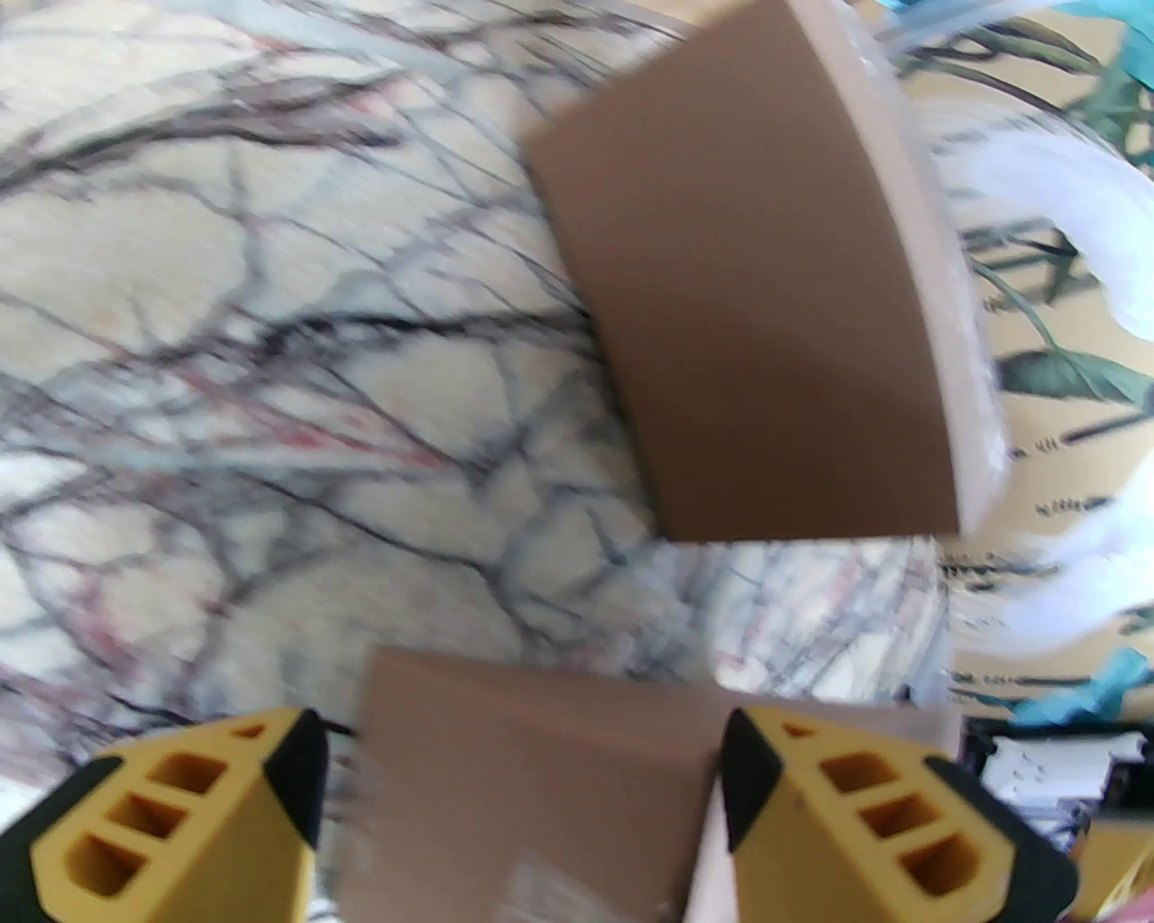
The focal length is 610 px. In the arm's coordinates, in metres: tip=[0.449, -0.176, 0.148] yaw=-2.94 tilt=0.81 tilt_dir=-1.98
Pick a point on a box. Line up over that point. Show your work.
Box: at (746, 203)
Spot straight below the gripper: (297, 617)
Offset right in the picture ≈ 0.129 m
Offset up in the picture ≈ 0.156 m
Picture right, in the arm's axes = (cos(yaw), sin(yaw)) = (cos(-2.94), sin(-2.94)) = (-0.980, -0.200)
Picture up, in the arm's axes = (-sin(yaw), cos(yaw)) = (0.200, -0.980)
Move = offset right · picture right + offset up · picture up = 0.129 · (-0.980, -0.200) + 0.156 · (0.200, -0.980) = (-0.095, -0.179) m
Goal = tip + move = (0.449, -0.176) + (-0.095, -0.179) = (0.354, -0.355) m
Length of the move = √((-0.095)² + (-0.179)²) = 0.203 m
Lined up already (within 0.02 m)? 0.203 ≥ 0.02, so no
